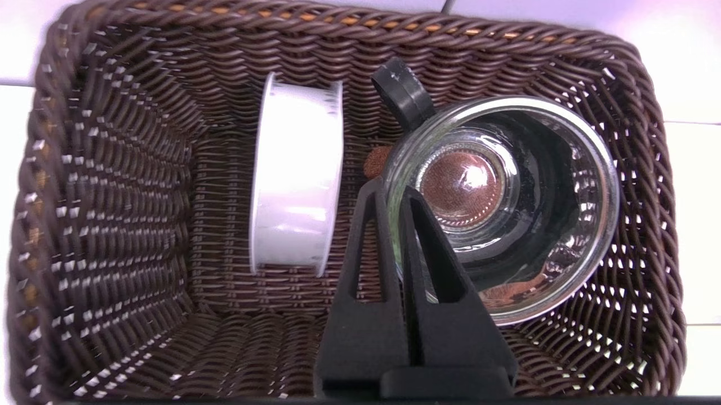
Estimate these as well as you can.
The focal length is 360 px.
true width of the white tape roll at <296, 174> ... 3.9 cm
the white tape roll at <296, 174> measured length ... 8.8 cm
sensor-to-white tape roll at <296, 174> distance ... 16.2 cm
